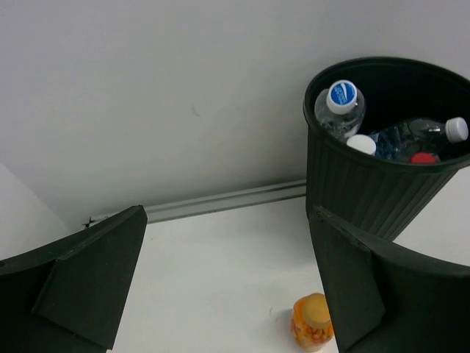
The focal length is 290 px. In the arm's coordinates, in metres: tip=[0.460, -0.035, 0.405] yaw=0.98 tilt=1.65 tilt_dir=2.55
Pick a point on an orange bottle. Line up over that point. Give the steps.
Orange bottle: at (311, 321)
Going straight down, the gripper lands: below the image
Offset right in the image ≈ 0.074 m
Offset up in the image ≈ 0.034 m
Image right, in the arm's axes = (cos(yaw), sin(yaw)) = (cos(0.98), sin(0.98)) = (0.557, 0.830)
Image up, in the arm's axes = (-sin(yaw), cos(yaw)) = (-0.830, 0.557)
Move = offset right · image right + offset up · image up = 0.074 · (0.557, 0.830) + 0.034 · (-0.830, 0.557) = (0.013, 0.080) m
Goal = tip + move = (0.460, -0.035) + (0.013, 0.080) = (0.473, 0.045) m
Length of the move = √(0.013² + 0.080²) = 0.081 m
Already lined up (within 0.02 m)? 0.081 ≥ 0.02, so no
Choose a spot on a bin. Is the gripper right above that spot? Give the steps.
Bin: at (374, 193)
Going straight down, the gripper lands: below the image
Offset right in the image ≈ 0.171 m
Offset up in the image ≈ 0.157 m
Image right, in the arm's axes = (cos(yaw), sin(yaw)) = (cos(0.98), sin(0.98)) = (0.557, 0.830)
Image up, in the arm's axes = (-sin(yaw), cos(yaw)) = (-0.830, 0.557)
Move = offset right · image right + offset up · image up = 0.171 · (0.557, 0.830) + 0.157 · (-0.830, 0.557) = (-0.035, 0.229) m
Goal = tip + move = (0.460, -0.035) + (-0.035, 0.229) = (0.425, 0.194) m
Length of the move = √((-0.035)² + 0.229²) = 0.232 m
Lined up (within 0.02 m)? 0.232 ≥ 0.02, so no
